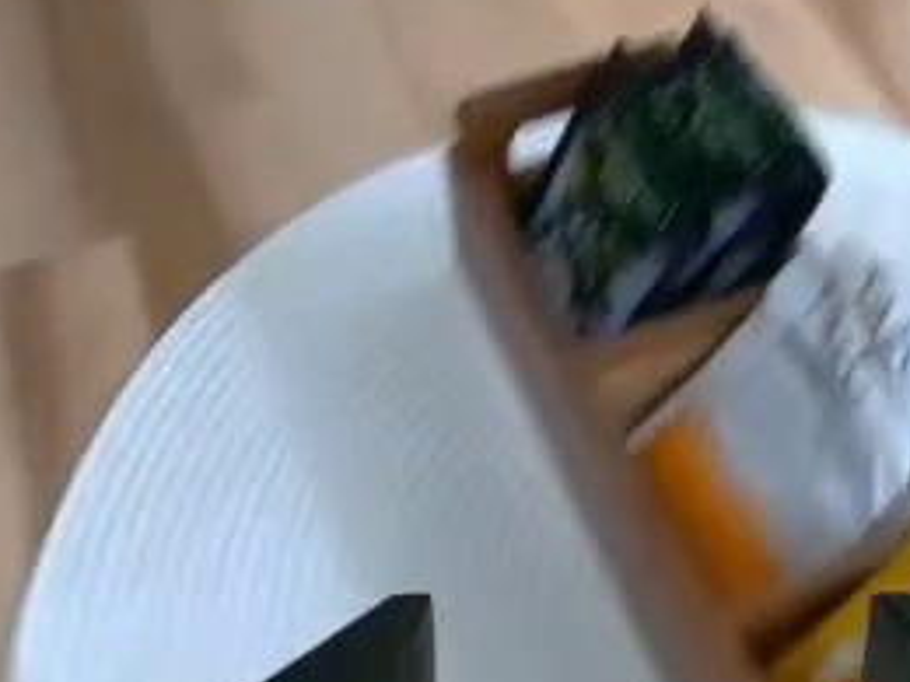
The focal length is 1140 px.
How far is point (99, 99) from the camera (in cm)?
41.2
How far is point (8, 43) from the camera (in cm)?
42.8
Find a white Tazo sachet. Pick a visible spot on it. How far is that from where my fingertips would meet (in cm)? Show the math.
Where the fingertips would meet: pixel (680, 636), depth ~ 10.9 cm
White Tazo sachet: pixel (834, 421), depth ~ 27.4 cm
Ahead = object depth - fingertip depth = 27.4 - 10.9 = 16.5 cm
Right of the fingertips ~ 5.3 cm
Down from the fingertips ~ -2.4 cm
Straight-line distance = sqrt(ahead**2 + right**2 + down**2) = sqrt(16.5**2 + 5.3**2 + (-2.4)**2) = 17.5 cm
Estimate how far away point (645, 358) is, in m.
0.297
